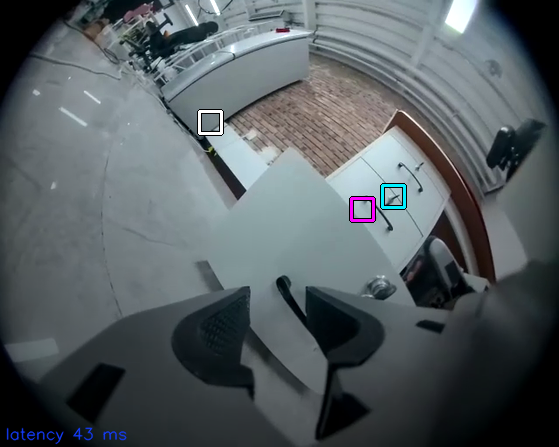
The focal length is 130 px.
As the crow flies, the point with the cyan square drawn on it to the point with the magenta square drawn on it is 11 centimeters.
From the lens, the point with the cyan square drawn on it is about 30 centimeters away.
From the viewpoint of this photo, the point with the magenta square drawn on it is 31 centimeters away.
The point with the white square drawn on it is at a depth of 100 centimeters.
